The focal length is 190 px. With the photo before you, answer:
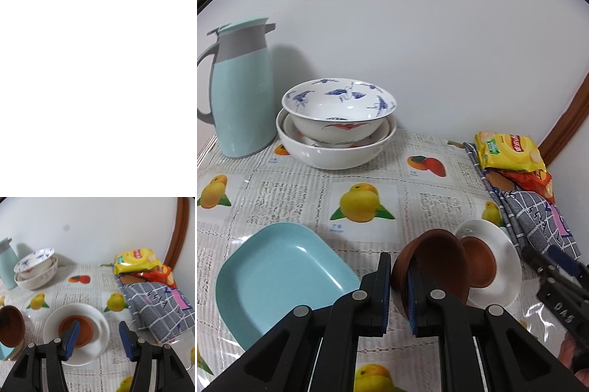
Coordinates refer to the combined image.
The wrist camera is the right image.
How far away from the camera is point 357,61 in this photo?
0.971 feet

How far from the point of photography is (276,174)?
9.82 inches

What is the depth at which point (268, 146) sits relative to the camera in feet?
0.929

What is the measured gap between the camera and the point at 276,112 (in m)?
0.331

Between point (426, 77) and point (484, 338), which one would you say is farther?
point (426, 77)

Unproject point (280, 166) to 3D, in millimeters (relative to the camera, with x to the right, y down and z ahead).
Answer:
(-180, -50, 261)

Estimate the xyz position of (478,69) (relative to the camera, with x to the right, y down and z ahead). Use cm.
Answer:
(18.8, -29.0, 32.5)

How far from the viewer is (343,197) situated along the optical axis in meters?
0.254

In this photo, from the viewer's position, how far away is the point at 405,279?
0.308 ft

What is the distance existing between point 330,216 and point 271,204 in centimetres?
8.8

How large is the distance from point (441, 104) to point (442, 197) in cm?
23.6

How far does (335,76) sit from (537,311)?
59.3 cm

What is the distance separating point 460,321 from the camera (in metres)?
0.054

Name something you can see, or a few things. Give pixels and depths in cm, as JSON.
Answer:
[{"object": "brown bowl", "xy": [437, 267], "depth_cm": 13.4}, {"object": "blue plate", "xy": [277, 273], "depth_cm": 15.9}, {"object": "worktop", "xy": [289, 193], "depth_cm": 23.7}]

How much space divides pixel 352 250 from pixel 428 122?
1.155 ft

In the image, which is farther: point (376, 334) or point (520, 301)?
point (520, 301)

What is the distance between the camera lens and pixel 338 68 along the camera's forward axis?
0.300m

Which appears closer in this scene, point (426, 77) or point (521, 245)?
point (521, 245)
